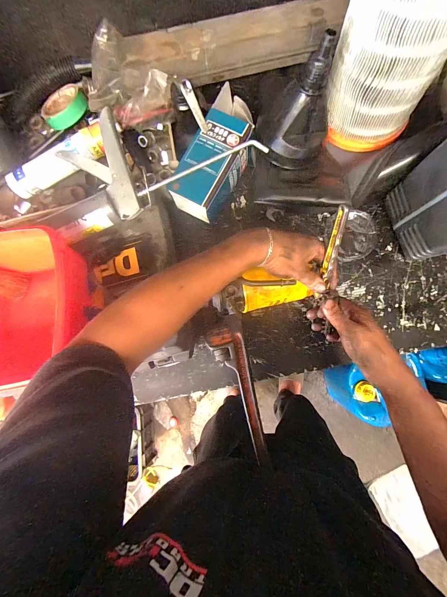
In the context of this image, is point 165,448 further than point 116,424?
Yes

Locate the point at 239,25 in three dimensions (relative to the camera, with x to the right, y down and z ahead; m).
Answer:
(0.028, -0.479, 0.444)

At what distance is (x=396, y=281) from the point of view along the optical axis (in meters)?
0.467

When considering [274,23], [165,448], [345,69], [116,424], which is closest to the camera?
[116,424]

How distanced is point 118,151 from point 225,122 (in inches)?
7.93

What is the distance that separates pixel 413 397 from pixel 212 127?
507mm

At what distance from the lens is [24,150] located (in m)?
0.512

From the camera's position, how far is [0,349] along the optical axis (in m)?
0.408

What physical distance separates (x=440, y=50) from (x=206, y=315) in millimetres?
488

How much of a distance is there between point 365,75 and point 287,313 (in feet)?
1.240

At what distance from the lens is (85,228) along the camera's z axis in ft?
1.297

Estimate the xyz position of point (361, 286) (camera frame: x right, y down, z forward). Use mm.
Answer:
(259, -22, 473)

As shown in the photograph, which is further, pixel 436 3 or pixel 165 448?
pixel 165 448

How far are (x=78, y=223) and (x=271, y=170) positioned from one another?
34.0cm

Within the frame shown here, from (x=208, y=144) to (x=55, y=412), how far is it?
445 millimetres

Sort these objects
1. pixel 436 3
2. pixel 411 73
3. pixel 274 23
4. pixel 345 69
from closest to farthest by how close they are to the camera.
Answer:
pixel 436 3, pixel 411 73, pixel 345 69, pixel 274 23

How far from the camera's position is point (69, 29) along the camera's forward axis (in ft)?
1.449

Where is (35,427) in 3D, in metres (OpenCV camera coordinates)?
(-0.142, 0.097, 0.190)

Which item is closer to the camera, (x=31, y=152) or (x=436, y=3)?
(x=436, y=3)

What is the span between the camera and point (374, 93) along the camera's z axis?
0.378 meters

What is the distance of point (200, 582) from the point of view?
18.1 cm

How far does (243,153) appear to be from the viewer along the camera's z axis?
45.7cm

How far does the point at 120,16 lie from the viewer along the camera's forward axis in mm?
440
